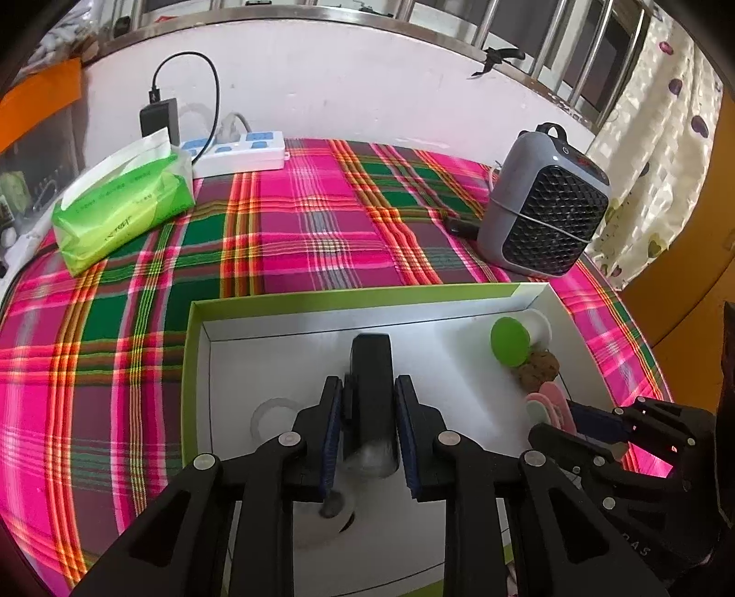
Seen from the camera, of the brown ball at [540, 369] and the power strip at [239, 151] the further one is the power strip.
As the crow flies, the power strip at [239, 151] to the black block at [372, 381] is 27.7 centimetres.
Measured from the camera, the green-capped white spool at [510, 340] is 16.4 centimetres away.
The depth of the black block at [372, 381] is 11.7 centimetres.
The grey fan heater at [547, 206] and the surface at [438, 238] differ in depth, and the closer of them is the grey fan heater at [547, 206].
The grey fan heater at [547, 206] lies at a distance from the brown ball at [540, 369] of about 12.9 centimetres.
